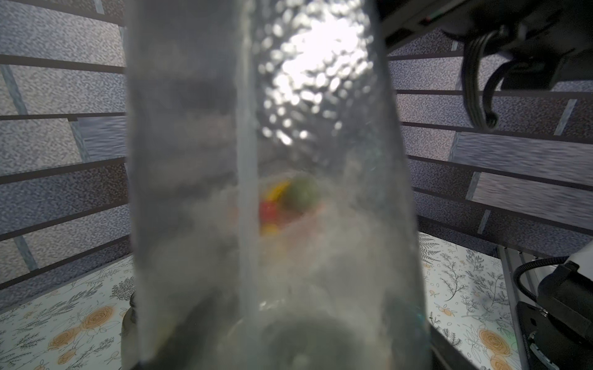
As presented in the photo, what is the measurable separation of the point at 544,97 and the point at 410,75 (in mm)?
283

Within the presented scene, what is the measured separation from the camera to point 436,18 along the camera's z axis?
0.08 meters

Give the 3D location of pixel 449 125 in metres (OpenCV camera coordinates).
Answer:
(0.410, -0.151, 0.570)

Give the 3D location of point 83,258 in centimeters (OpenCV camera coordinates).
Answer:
(-47.5, 15.3, 45.6)

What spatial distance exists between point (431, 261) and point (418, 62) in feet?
1.63

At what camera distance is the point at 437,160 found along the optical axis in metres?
0.61

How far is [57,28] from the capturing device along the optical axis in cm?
36.5

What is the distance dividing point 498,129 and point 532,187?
0.512 feet

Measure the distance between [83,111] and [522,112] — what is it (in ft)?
3.11

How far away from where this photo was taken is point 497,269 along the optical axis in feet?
1.60

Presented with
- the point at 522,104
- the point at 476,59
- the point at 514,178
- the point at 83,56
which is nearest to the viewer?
the point at 476,59

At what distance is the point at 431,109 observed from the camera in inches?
23.10

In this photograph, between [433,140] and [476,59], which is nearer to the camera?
[476,59]

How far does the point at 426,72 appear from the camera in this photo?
0.57 meters

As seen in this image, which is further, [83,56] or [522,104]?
[522,104]

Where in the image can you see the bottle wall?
(321, 224)

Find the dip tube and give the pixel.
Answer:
[245,192]

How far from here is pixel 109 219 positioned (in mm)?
479

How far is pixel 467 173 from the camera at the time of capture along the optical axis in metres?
0.58
